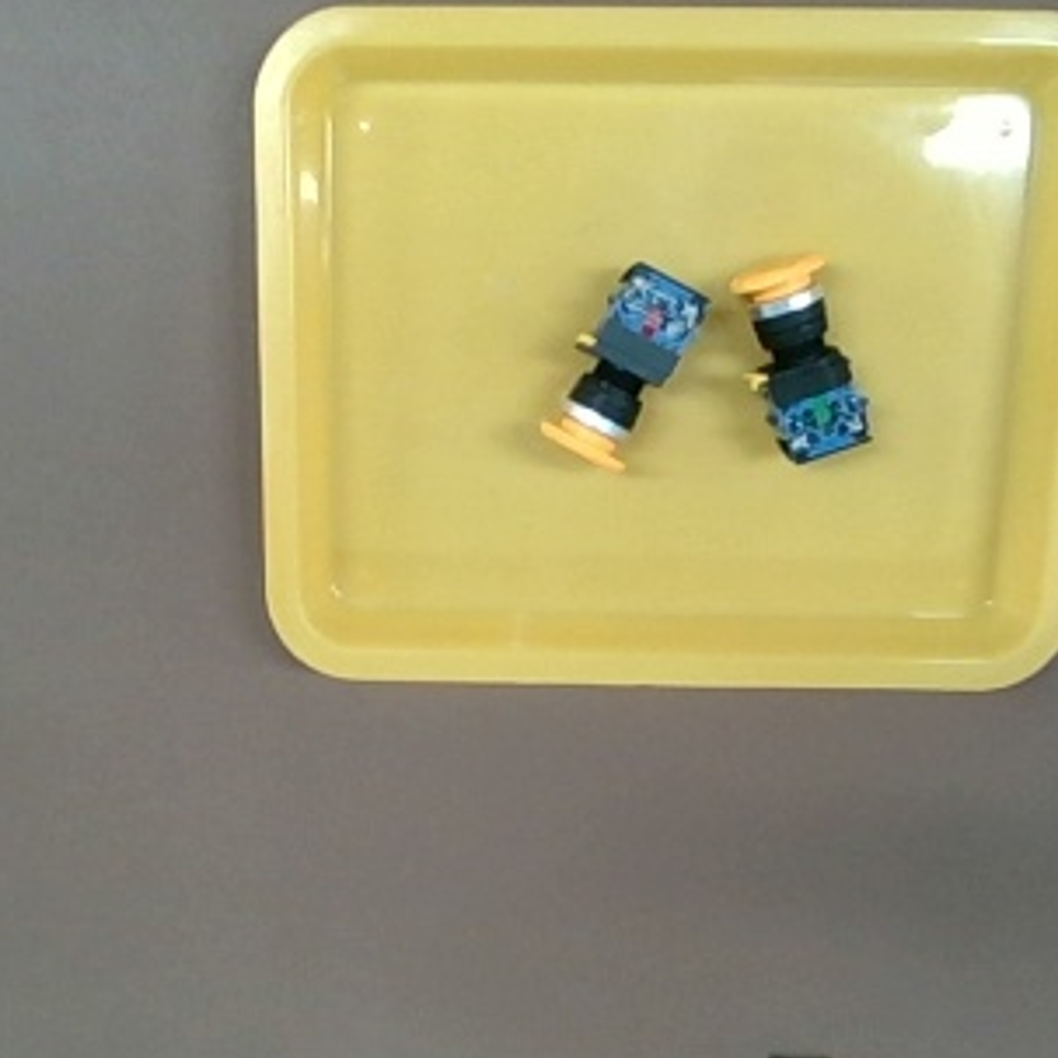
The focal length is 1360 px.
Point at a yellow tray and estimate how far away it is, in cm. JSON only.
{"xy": [466, 162], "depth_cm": 54.7}
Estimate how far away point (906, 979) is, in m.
0.617
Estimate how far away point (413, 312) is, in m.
0.561
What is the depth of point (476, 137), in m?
0.545
